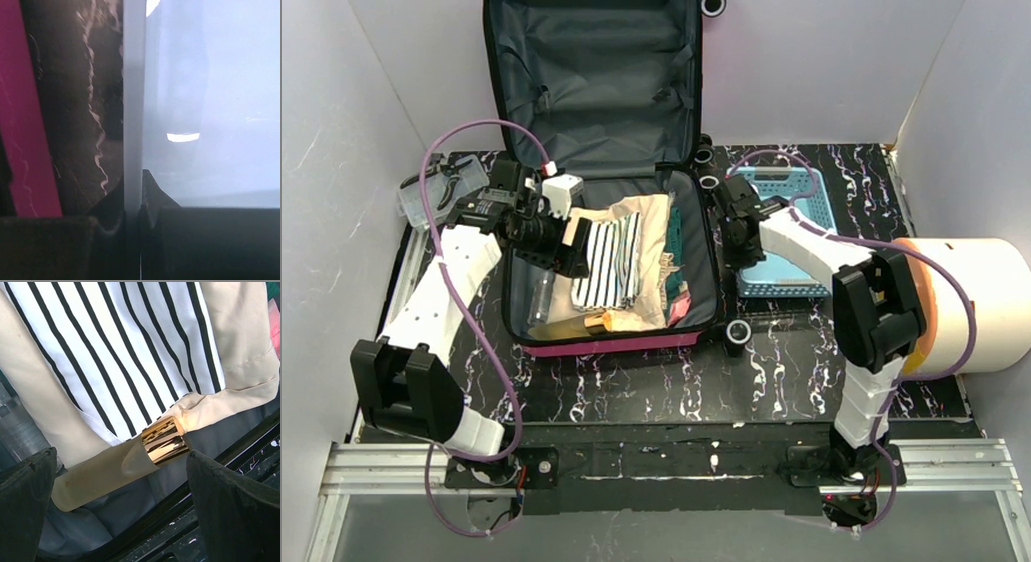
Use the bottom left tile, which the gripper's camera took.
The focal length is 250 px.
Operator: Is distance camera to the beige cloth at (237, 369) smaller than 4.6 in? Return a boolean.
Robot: False
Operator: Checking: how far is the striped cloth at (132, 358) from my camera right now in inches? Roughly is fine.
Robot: 9
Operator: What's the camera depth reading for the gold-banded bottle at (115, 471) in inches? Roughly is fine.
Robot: 10
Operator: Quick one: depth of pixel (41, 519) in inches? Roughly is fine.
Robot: 5
